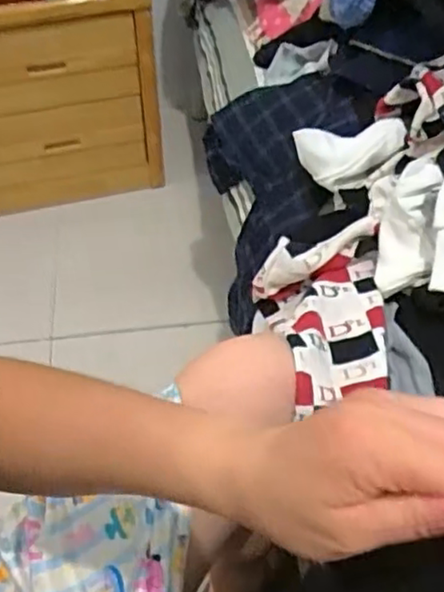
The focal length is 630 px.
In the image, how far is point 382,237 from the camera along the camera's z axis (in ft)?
2.286

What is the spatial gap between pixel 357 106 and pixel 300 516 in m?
0.639

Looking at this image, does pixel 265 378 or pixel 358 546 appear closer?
pixel 358 546

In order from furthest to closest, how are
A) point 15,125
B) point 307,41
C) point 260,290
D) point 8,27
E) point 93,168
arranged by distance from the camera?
1. point 93,168
2. point 15,125
3. point 8,27
4. point 307,41
5. point 260,290

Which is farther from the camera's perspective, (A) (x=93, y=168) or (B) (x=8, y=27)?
(A) (x=93, y=168)

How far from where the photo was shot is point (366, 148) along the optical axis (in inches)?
29.30

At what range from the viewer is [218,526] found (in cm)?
57.2

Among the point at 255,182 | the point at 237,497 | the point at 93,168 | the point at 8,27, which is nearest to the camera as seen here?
the point at 237,497

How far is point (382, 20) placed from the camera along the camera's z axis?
0.754 metres

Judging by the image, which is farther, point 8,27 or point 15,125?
point 15,125

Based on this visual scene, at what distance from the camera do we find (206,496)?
0.318m

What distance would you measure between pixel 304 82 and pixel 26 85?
628 mm

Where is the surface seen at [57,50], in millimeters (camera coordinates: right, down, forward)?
(-326, -485, 1204)

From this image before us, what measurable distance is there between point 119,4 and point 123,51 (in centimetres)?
10.1

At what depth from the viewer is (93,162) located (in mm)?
1422

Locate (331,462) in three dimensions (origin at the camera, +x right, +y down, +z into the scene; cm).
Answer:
(4.5, 6.9, 27.2)

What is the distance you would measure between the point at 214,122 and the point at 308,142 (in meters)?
0.252

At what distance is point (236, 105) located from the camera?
944mm

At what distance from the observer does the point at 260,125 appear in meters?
0.909

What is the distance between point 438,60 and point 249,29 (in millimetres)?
535

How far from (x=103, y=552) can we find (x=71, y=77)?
1021 mm

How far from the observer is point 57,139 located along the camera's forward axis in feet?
4.430

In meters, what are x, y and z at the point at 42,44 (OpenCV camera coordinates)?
(-0.351, -0.491, 1.186)
